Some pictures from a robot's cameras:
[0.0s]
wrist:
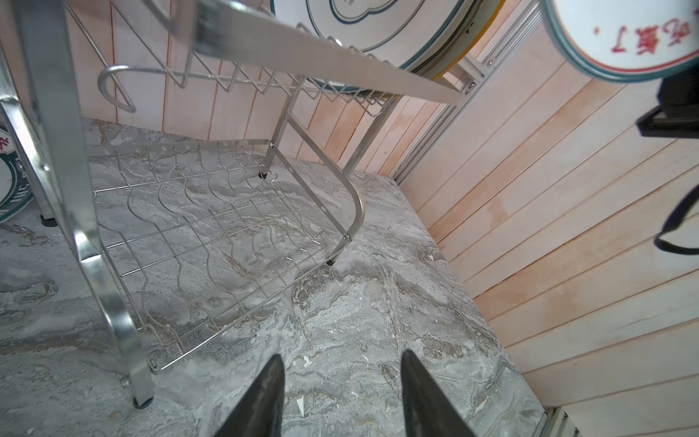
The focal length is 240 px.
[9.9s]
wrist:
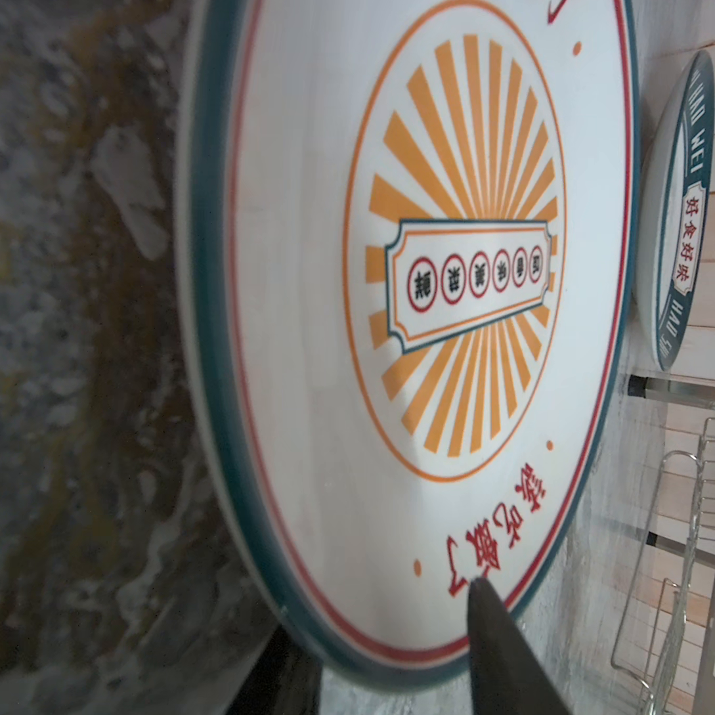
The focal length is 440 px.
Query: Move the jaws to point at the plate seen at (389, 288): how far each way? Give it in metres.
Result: left: 0.002 and up: 0.054
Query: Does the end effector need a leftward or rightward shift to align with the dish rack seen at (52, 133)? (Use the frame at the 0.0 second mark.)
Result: left
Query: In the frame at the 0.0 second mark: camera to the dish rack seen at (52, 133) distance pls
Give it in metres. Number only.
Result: 0.101
